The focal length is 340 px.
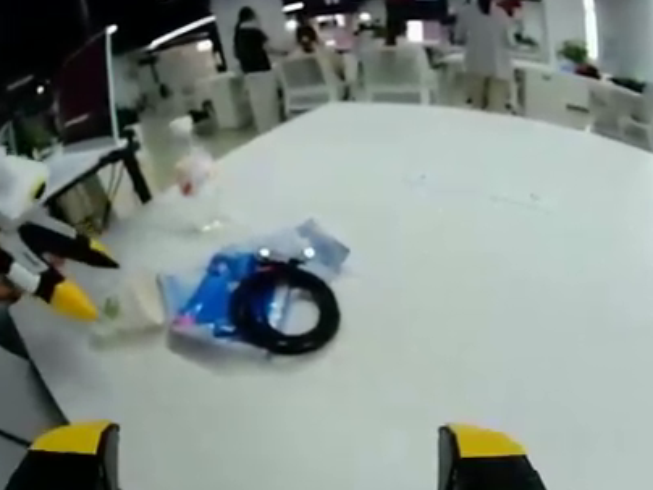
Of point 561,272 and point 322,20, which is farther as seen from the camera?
point 322,20

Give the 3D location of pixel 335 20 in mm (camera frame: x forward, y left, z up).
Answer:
(2957, -186, 2272)

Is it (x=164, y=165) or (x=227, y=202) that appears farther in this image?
(x=164, y=165)

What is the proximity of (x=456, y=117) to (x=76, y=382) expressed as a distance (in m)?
1.027

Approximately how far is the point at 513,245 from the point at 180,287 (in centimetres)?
42.0

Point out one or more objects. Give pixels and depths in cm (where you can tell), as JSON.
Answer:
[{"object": "packet", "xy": [209, 298], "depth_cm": 35.7}, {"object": "cup", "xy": [125, 316], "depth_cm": 31.5}, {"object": "cable", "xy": [286, 308]}]

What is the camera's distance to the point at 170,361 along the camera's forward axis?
0.309 m

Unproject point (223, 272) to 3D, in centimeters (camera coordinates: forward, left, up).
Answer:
(38.7, 11.9, -3.2)

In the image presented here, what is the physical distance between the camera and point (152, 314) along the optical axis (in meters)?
0.325

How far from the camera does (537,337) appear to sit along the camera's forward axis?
283 mm

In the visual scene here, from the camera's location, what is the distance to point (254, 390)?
27.6 centimetres

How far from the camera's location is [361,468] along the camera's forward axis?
8.30 inches

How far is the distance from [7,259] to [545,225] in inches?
25.63

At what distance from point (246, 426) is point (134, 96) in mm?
5538

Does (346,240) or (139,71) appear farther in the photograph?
(139,71)

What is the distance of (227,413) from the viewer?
0.259m

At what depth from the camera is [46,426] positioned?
0.789ft

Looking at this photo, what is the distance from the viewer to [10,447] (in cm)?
15.9
